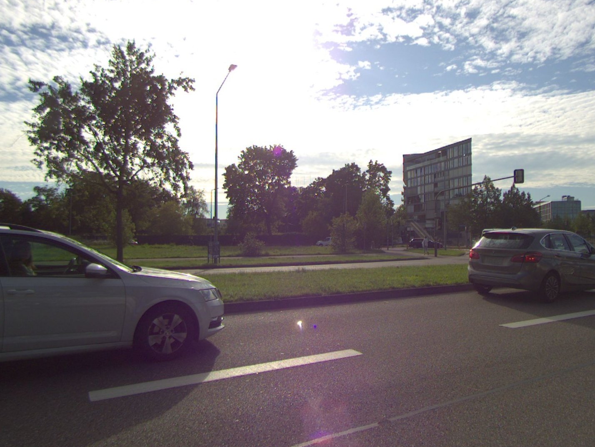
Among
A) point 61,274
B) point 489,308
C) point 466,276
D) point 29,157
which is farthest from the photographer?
point 29,157

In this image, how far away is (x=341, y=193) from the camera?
7840cm

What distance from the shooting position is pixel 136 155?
2099 centimetres

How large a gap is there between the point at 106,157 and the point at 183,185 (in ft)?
14.6

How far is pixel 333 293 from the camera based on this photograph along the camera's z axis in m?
8.62

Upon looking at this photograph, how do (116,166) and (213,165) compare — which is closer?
(116,166)

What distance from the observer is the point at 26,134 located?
19632 mm

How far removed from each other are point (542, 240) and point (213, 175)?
58.7 ft

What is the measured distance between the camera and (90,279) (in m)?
4.26

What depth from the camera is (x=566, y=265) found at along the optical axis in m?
9.31

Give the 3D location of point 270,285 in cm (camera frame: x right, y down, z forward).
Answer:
(-56, 125, 864)

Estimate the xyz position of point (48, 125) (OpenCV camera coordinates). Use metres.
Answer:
(-11.95, -4.53, 19.66)

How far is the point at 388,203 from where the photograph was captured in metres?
75.6

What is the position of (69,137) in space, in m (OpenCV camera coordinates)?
(-10.36, -3.73, 18.63)

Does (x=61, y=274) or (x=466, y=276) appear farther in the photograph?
(x=466, y=276)

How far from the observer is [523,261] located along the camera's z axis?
8743 mm

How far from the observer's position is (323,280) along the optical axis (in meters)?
9.59

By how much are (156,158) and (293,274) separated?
580 inches

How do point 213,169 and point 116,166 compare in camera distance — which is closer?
point 116,166

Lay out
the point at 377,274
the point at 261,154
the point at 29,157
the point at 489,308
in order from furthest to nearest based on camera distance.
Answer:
the point at 261,154 → the point at 29,157 → the point at 377,274 → the point at 489,308

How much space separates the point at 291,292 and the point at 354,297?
1447mm

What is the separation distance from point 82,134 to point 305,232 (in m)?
57.1

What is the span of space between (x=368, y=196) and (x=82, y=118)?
106 ft
